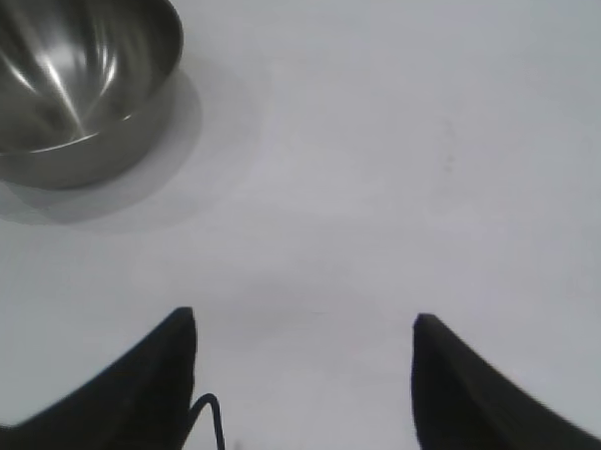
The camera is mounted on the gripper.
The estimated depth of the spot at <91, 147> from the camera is 0.355 meters.
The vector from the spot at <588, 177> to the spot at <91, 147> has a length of 0.385 meters.
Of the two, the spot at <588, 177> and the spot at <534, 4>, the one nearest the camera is the spot at <588, 177>.
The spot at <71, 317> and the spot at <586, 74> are 0.494 meters apart.
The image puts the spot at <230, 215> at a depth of 0.399 meters.
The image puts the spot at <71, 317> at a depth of 0.353 meters.
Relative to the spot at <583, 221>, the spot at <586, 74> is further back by 0.091 meters.
